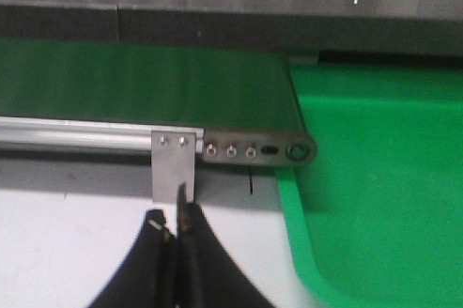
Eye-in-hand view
TCP approach offset of the green tray @ <377, 211> (inches): 8.6
left or right from the fingertips to the green tray @ <377, 211>: right
